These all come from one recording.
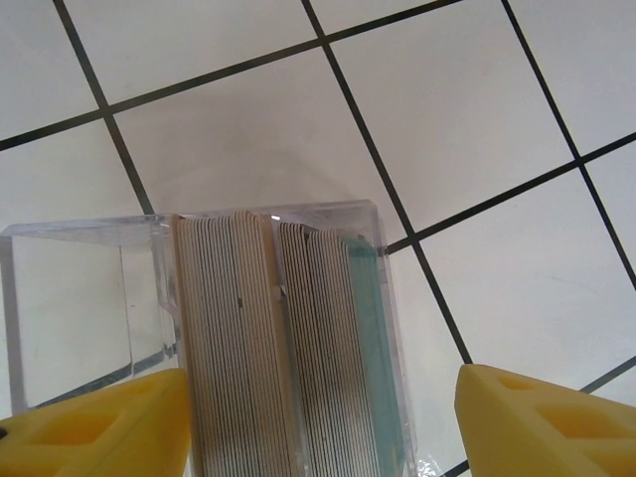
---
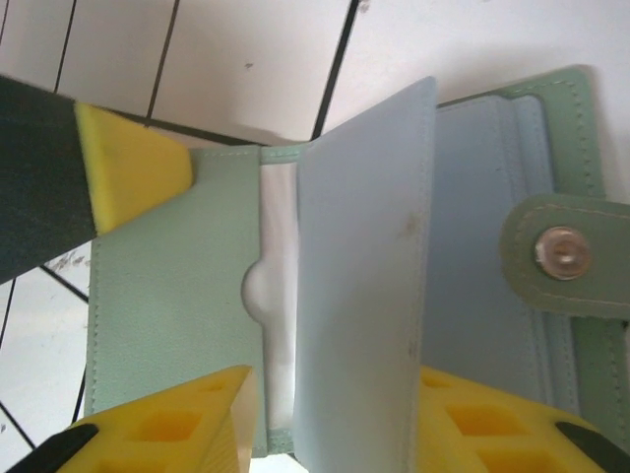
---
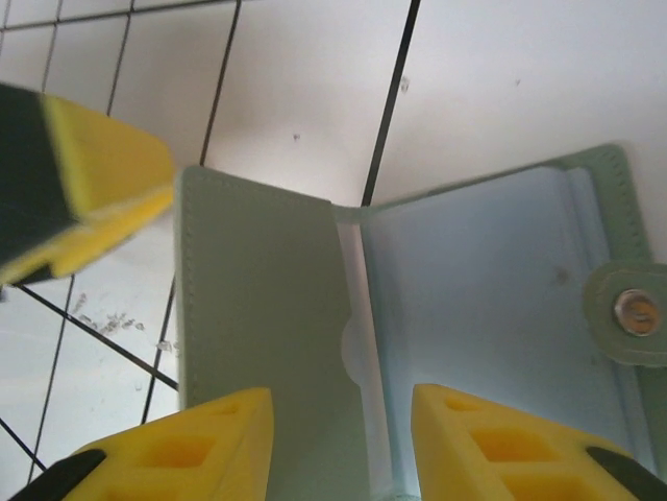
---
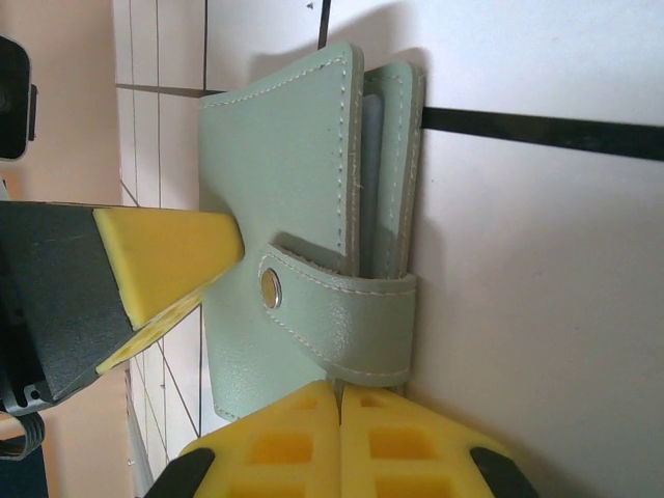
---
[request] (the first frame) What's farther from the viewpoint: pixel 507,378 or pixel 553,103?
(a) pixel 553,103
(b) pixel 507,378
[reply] a
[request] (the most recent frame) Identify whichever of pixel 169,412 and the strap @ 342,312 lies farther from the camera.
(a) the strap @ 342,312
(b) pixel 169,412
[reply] b
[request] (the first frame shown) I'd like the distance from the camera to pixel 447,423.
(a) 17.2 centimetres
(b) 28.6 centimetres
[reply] a
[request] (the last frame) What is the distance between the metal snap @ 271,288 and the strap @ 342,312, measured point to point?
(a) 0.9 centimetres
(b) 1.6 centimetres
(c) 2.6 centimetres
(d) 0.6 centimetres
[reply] c
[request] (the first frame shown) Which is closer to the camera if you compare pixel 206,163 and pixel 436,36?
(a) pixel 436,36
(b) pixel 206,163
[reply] b
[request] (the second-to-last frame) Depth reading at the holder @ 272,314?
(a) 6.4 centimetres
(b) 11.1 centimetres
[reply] b
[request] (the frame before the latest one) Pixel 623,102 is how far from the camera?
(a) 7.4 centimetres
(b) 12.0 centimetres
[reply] b
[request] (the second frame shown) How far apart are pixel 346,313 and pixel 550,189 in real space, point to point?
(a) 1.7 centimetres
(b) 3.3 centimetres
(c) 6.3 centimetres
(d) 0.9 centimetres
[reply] c
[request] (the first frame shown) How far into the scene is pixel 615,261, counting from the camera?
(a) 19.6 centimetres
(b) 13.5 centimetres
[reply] a
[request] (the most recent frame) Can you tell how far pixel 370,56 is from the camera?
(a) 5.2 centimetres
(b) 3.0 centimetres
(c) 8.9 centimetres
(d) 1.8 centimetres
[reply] c
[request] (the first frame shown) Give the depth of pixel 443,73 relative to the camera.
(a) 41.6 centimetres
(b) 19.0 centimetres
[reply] b
